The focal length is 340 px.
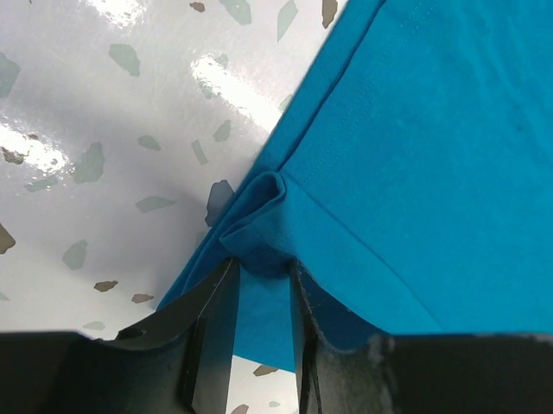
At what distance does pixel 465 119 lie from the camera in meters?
0.182

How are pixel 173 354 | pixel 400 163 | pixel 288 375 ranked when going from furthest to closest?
pixel 288 375 → pixel 400 163 → pixel 173 354

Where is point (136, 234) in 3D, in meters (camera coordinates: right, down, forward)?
(-0.061, 0.010, 0.140)

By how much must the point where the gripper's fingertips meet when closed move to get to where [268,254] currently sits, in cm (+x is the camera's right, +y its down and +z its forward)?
(0.2, -0.3, 1.0)

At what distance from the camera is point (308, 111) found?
5.83 inches

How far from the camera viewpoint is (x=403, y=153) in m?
0.175

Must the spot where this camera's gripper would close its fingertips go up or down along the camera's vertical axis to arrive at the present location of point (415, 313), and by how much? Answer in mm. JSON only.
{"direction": "down", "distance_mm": 46}

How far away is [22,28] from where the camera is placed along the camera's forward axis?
10.4 centimetres

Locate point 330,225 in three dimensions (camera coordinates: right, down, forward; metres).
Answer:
(0.025, 0.008, 0.175)

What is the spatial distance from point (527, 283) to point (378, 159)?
198 millimetres

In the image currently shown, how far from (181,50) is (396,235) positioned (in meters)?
0.145

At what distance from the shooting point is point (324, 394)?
0.056 metres

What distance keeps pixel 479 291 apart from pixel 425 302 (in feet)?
0.175

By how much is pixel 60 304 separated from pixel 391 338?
14.9 cm

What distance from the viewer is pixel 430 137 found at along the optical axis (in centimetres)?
17.8

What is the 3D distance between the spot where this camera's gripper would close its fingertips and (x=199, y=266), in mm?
30

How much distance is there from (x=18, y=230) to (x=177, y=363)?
106mm

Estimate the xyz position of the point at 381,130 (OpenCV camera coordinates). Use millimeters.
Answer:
(49, -39, 165)

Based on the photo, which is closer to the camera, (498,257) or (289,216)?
(289,216)

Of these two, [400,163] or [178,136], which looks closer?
[178,136]

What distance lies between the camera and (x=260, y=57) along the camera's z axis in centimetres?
13.3

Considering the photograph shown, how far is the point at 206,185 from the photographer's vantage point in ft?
0.470

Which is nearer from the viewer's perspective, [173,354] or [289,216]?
[173,354]

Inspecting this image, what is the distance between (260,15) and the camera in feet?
0.417

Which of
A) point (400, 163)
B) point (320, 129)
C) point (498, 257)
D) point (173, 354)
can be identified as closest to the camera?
point (173, 354)

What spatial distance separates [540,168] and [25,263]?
290mm

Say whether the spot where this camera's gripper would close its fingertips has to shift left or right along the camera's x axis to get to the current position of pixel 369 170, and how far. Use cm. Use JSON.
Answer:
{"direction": "right", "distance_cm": 5.2}
